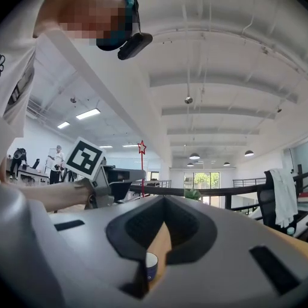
Question: Is the surface at (233,139) nearer to the point the photo was taken from than the surface at (147,83)? Return JSON.
Answer: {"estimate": false}

Question: What depth would a depth sensor at the camera report for the surface at (194,72) in m? Return JSON.
Answer: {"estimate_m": 1.71}

Question: Distance of the surface at (188,71) from the lens in m? Return JSON.
Answer: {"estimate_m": 1.27}

